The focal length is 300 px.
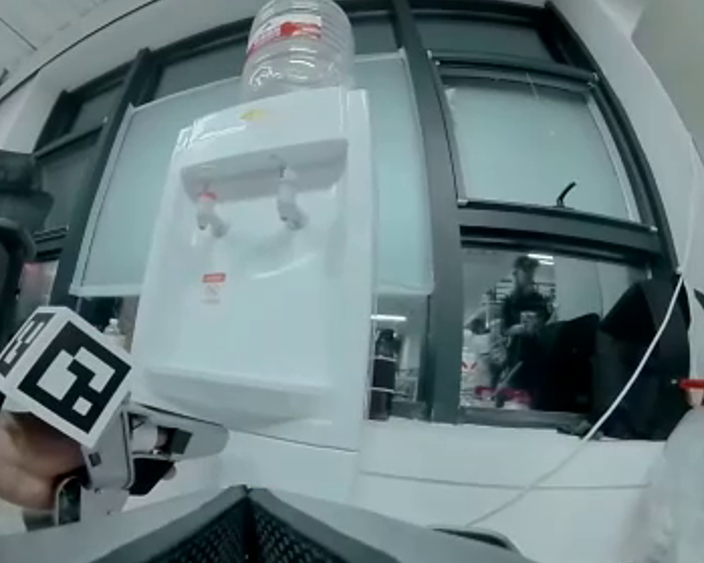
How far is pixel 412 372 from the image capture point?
39.18 inches

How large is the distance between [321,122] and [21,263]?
2.500 feet

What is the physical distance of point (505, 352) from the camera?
1001 mm

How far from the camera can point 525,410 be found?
0.91 meters

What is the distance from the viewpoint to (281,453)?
269mm

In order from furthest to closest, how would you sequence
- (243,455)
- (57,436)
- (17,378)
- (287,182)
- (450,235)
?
(450,235), (287,182), (243,455), (57,436), (17,378)

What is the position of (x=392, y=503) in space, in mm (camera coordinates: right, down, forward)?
(111, 441, 544)

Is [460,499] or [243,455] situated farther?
[460,499]

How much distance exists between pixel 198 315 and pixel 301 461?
21.8 cm

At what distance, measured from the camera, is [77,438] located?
0.351 feet

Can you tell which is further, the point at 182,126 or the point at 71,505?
the point at 182,126

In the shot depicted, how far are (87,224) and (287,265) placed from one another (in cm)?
152.5

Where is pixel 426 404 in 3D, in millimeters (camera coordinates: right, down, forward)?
(238, 356, 900)

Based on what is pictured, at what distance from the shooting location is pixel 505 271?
1.11m

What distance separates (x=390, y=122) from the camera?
1.29 meters

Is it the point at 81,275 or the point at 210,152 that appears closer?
the point at 210,152

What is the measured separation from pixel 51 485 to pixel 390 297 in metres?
1.04

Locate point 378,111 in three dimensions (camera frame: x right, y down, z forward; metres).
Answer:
(0.140, -0.721, 1.317)

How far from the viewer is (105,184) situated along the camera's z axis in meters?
1.30

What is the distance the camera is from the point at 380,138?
126.8 cm

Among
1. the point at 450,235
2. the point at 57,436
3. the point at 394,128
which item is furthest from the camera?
the point at 394,128

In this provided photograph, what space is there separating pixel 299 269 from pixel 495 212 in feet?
2.99

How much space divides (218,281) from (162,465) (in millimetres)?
235
